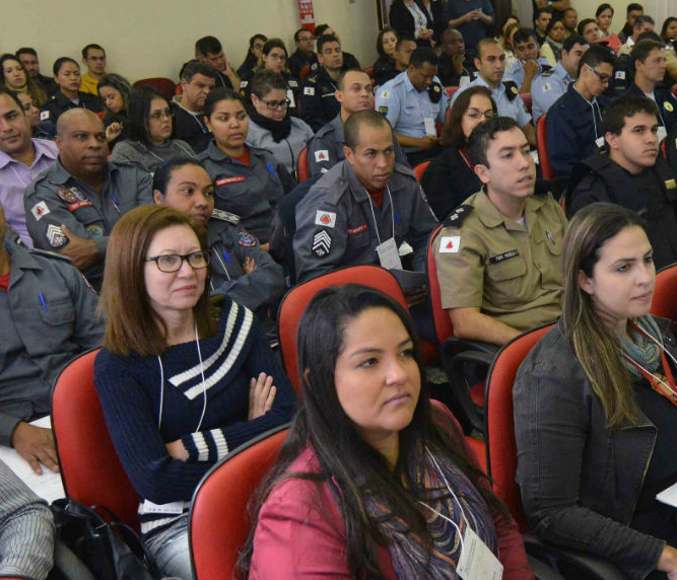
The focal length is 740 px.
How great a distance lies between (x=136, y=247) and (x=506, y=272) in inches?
49.9

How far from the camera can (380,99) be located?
5.12 metres

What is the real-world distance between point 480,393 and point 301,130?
274 cm

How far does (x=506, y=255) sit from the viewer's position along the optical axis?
2475 mm

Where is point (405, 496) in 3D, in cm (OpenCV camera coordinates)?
(11, 34, 121)

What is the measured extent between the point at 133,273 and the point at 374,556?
0.94 metres

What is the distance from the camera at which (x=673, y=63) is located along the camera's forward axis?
663 cm

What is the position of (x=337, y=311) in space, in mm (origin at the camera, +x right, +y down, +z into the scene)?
(-1, 36, 1216)

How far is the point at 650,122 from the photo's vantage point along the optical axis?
114 inches

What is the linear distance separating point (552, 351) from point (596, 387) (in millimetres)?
122

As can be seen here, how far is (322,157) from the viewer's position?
156 inches

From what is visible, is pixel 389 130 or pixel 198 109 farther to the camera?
pixel 198 109

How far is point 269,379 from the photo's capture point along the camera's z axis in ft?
6.10

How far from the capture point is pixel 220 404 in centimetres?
180

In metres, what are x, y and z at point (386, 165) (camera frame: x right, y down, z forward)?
(0.20, -0.51, 3.03)

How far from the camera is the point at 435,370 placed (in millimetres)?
3495

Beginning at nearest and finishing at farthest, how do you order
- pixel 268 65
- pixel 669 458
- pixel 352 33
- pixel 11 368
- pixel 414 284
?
pixel 669 458 < pixel 11 368 < pixel 414 284 < pixel 268 65 < pixel 352 33

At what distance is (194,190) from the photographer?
9.09 ft

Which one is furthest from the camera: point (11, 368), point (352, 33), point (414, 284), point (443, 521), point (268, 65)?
point (352, 33)

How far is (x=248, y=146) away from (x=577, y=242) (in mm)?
2504

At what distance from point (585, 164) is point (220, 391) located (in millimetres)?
2006

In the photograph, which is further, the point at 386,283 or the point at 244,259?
the point at 244,259

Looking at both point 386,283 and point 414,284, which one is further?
point 414,284
